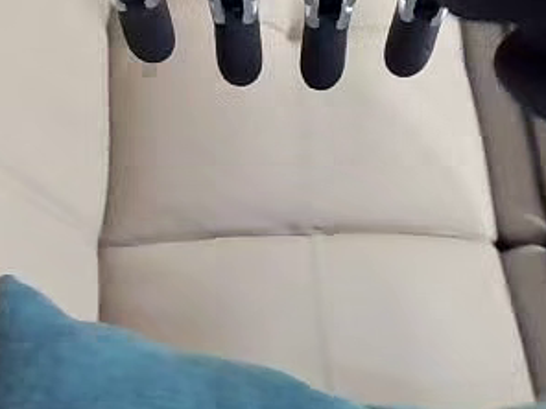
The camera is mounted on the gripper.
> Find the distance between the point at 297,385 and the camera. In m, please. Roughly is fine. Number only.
0.28
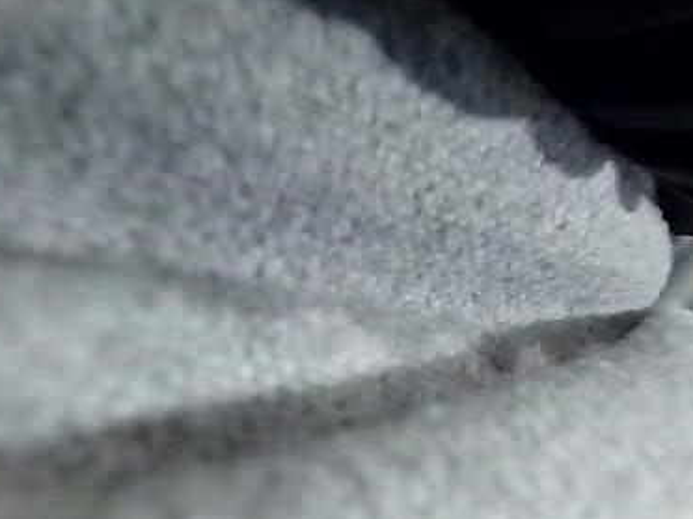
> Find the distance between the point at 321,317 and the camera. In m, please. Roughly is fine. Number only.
0.07
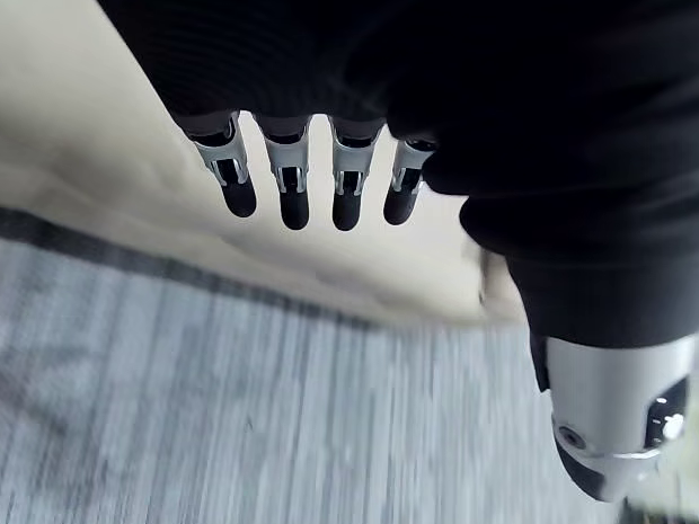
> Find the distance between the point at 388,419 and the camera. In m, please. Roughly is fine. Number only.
1.02
